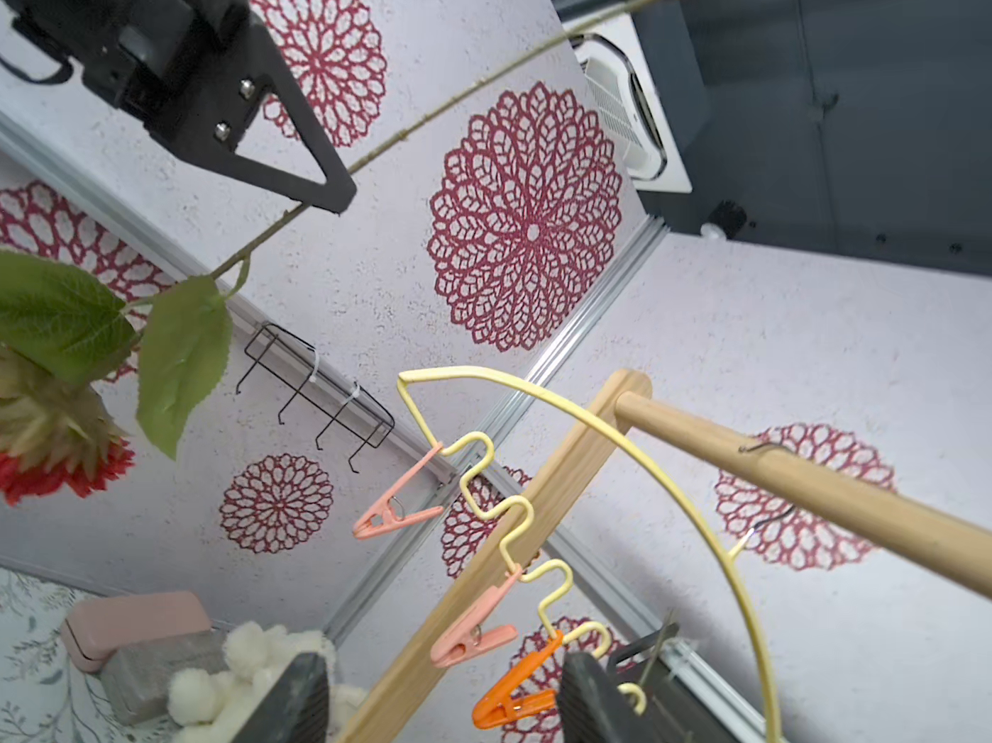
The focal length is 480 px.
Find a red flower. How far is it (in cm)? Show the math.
Position in the image: (526, 201)
Edge pixels: (450, 311), (595, 114)
Apparent size = √((595 − 450)² + (311 − 114)²) = 245 px
Actual size ≈ 36.6 cm
Distance = focal length × actual size ÷ apparent size = 480 × 36.6 ÷ 245 = 71.7 cm
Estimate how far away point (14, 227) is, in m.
0.487
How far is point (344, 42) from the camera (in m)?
0.557
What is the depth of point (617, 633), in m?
0.599
